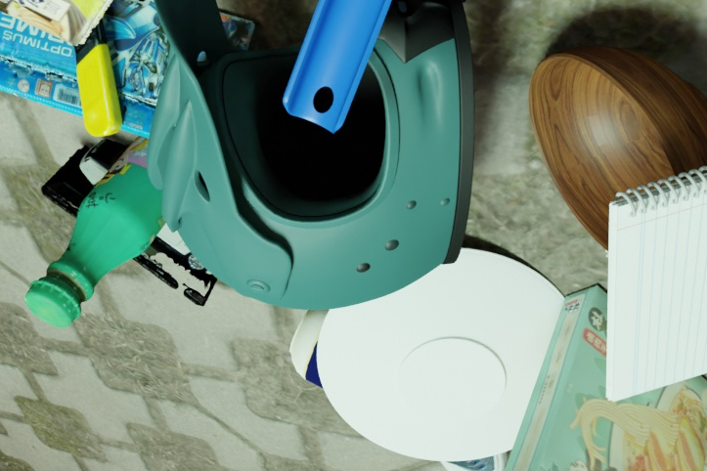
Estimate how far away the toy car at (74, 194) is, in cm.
86.8
